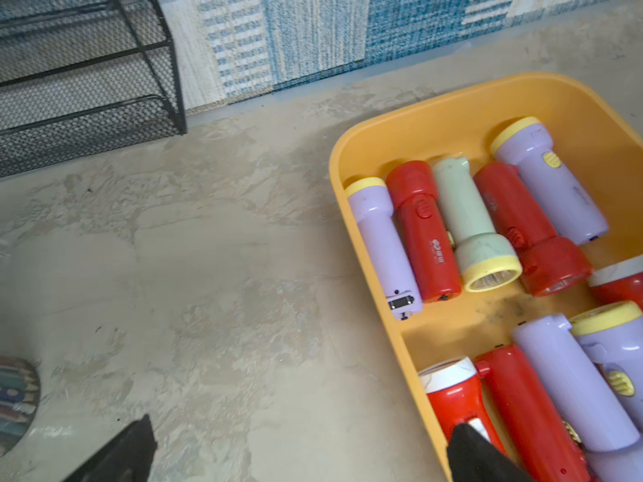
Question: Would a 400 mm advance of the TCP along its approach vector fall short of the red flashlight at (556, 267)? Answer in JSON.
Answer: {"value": false}

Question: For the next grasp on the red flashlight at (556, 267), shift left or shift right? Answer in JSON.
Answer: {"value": "right"}

